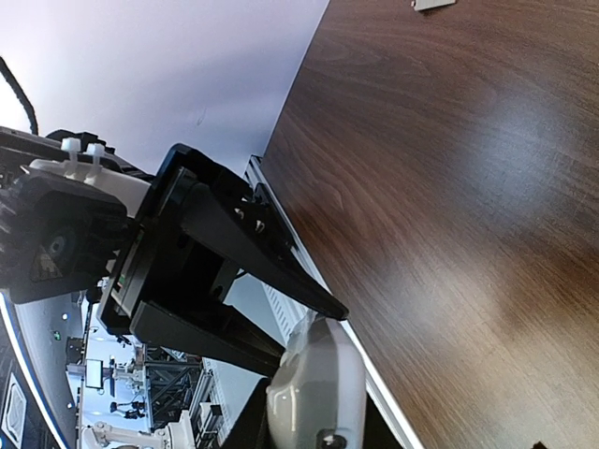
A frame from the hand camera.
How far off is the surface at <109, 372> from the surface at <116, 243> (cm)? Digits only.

358.4

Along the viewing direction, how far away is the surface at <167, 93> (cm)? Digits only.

55.9

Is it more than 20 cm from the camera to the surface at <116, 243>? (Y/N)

N

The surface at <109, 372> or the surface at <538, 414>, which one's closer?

surface at <538, 414>

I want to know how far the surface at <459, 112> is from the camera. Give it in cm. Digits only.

25.2

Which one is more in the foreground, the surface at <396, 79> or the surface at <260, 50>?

surface at <396, 79>

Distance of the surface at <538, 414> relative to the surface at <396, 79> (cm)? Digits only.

35.2

